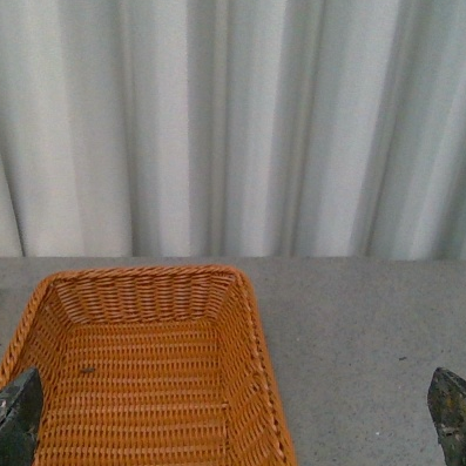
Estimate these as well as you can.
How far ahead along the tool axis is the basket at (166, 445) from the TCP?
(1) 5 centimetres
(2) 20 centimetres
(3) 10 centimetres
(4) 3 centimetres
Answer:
2
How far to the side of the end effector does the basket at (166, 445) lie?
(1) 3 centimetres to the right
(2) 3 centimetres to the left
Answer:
2
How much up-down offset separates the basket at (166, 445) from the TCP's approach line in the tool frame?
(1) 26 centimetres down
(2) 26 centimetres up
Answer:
1
